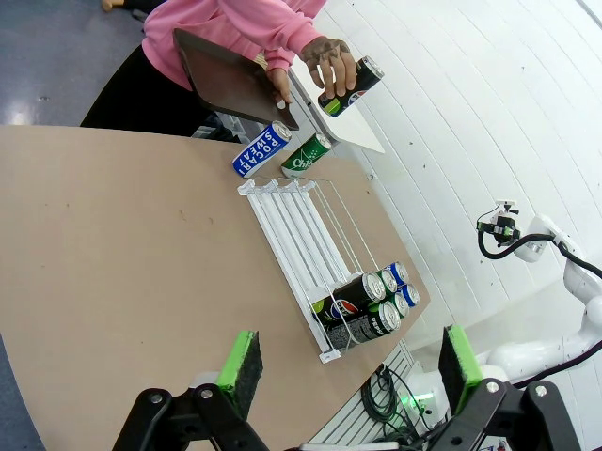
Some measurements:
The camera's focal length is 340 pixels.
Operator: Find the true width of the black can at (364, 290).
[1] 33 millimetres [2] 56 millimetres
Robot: [2]
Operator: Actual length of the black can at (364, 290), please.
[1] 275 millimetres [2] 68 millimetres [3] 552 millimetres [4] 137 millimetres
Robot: [4]
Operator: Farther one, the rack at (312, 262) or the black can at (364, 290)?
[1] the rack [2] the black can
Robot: [1]
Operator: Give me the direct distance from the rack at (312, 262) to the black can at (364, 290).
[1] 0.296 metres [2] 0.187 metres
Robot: [2]
